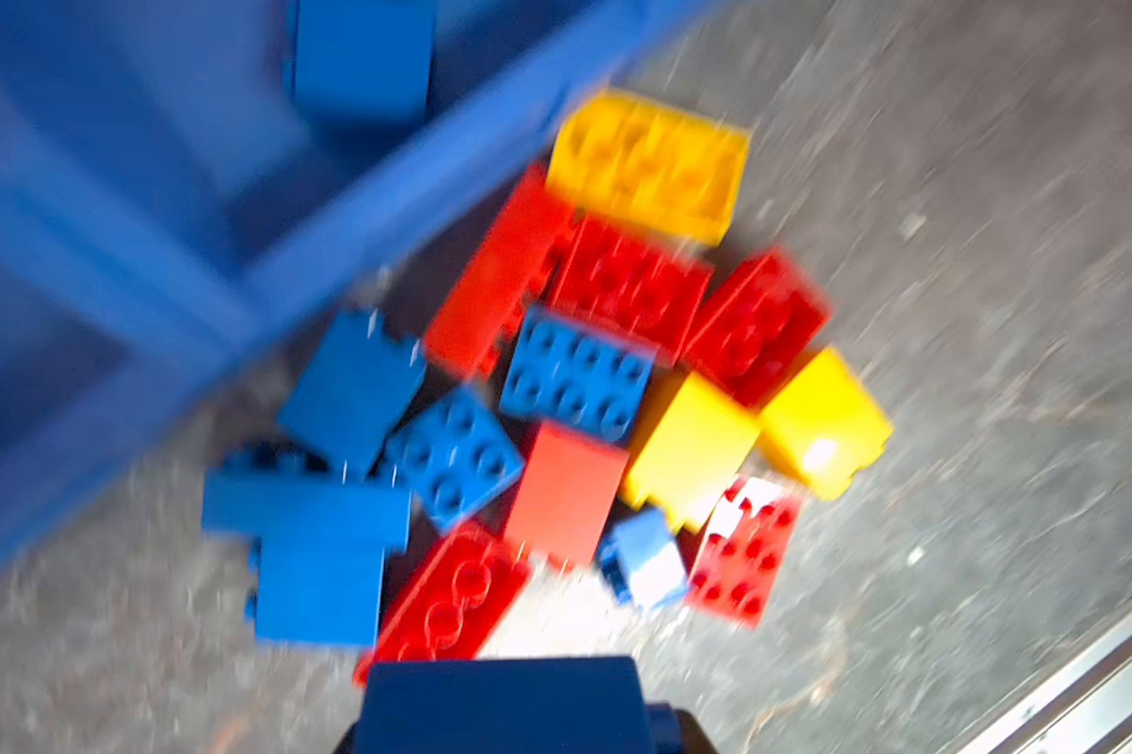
[request] What does the blue lego located at (342, 411) measure across?
A: 6.1 cm
B: 3.2 cm
[reply] B
